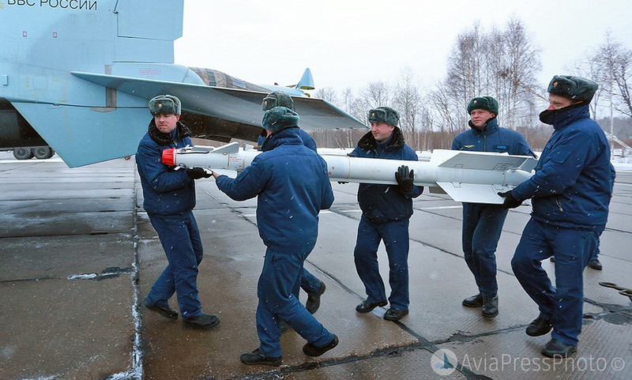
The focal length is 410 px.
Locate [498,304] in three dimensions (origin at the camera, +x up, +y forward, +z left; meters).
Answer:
(-1.02, 3.65, -1.63)

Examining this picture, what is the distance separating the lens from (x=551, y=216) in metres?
2.88

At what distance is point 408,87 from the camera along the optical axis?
155 feet

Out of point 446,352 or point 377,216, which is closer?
point 446,352

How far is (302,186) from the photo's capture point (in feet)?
8.47

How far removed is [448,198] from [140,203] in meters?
7.84

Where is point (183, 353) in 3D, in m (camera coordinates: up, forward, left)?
(-1.10, 2.75, 0.89)

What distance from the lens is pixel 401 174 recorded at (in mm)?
3355

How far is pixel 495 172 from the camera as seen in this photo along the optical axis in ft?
12.5

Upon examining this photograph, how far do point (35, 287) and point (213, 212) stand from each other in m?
4.47

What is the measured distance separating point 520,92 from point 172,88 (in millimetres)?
29751

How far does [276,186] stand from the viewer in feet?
8.32

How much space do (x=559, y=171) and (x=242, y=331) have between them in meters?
2.53

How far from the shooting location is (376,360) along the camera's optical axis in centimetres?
273

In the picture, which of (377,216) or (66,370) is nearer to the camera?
(66,370)

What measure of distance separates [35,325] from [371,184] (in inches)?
113

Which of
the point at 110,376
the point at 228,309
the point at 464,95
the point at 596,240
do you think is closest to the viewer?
the point at 110,376

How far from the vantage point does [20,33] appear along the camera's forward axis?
18.5ft

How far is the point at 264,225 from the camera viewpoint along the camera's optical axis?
2602mm

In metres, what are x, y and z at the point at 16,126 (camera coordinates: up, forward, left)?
(1.00, 6.39, 4.68)

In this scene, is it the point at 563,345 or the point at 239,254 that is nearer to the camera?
the point at 563,345

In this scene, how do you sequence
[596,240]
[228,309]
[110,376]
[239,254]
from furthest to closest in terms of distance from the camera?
[239,254]
[228,309]
[596,240]
[110,376]

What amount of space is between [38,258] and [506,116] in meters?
33.7
